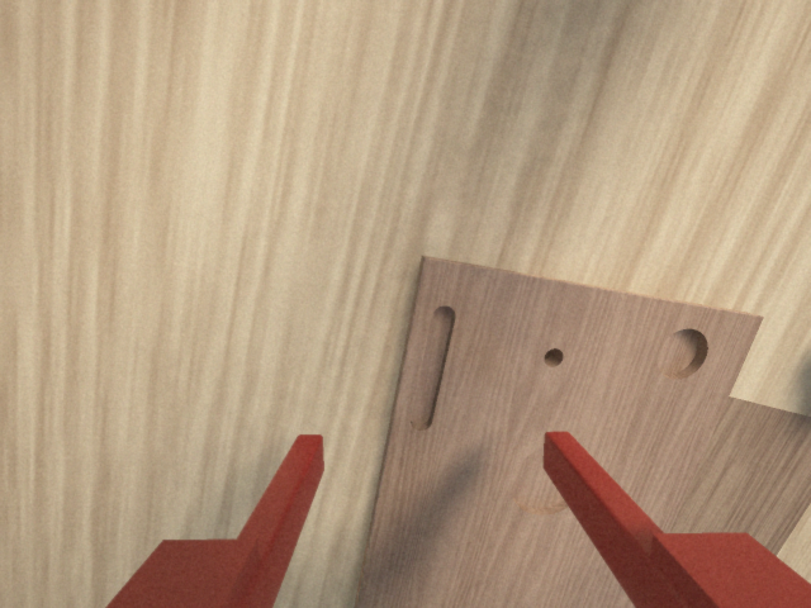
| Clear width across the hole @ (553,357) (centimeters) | 0.9 cm |
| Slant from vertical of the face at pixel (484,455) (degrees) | 90 degrees |
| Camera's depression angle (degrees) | 75 degrees |
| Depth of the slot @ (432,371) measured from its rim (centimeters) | 0.5 cm |
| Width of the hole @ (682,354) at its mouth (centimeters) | 2.5 cm |
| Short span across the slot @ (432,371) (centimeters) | 1.0 cm |
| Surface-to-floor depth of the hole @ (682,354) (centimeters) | 0.5 cm |
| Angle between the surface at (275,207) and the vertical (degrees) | 90 degrees |
